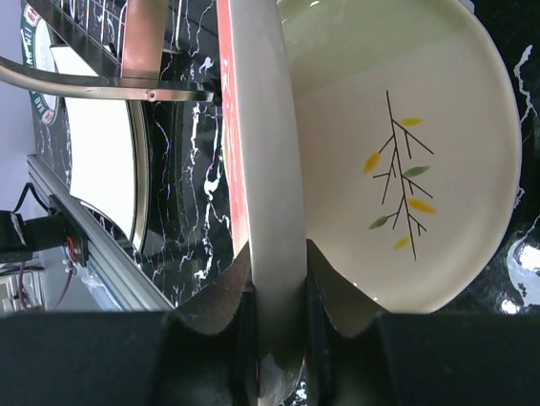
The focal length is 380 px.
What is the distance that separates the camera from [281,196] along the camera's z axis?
9.4 centimetres

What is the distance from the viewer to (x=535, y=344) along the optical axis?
1.22 inches

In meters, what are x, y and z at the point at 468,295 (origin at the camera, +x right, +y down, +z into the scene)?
(0.105, 0.049, 0.193)

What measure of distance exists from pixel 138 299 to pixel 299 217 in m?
0.51

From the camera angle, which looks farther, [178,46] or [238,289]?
[178,46]

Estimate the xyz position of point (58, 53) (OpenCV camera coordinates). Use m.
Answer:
(-0.276, -0.196, 0.493)

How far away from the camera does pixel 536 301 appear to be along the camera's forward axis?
6.65 inches

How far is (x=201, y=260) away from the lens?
15.45 inches

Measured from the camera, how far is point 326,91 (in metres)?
0.23

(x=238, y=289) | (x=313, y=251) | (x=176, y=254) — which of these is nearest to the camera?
(x=238, y=289)

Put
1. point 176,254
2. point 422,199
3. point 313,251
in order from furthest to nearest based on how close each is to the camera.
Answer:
point 176,254 > point 422,199 > point 313,251

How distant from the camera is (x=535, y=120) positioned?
0.16 meters

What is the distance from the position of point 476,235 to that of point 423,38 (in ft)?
0.32

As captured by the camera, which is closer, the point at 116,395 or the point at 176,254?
the point at 116,395

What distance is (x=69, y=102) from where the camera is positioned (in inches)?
20.50

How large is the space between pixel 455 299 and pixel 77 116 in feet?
1.64

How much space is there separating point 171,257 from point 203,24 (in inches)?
10.14

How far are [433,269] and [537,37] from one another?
0.384 ft

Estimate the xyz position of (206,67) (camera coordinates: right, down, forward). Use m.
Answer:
(-0.055, -0.118, 0.327)

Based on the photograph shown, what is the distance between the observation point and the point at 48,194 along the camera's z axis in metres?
0.83

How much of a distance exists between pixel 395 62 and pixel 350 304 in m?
0.15

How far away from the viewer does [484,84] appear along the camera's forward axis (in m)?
0.16

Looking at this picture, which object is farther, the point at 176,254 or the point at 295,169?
the point at 176,254
